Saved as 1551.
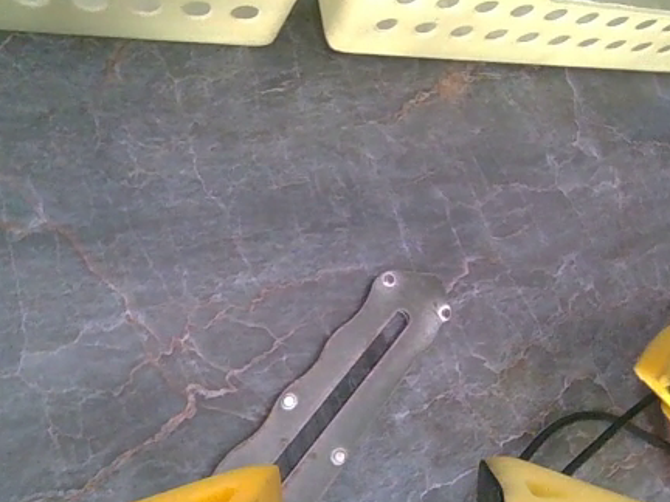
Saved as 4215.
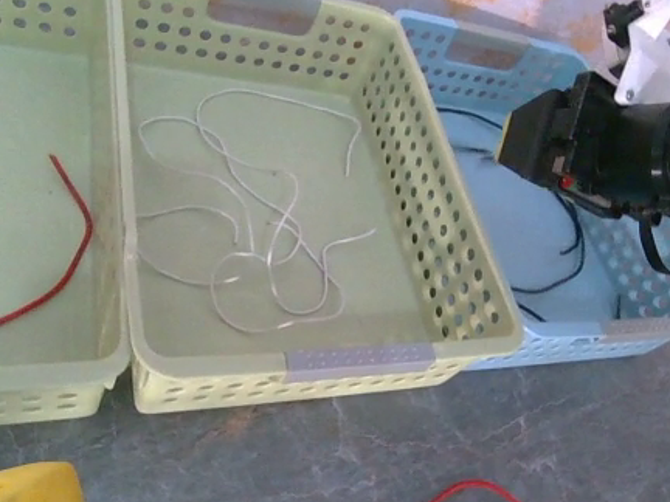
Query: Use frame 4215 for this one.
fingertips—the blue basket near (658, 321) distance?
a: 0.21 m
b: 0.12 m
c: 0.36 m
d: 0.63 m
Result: c
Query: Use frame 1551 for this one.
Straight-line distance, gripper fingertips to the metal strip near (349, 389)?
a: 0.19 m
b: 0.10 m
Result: b
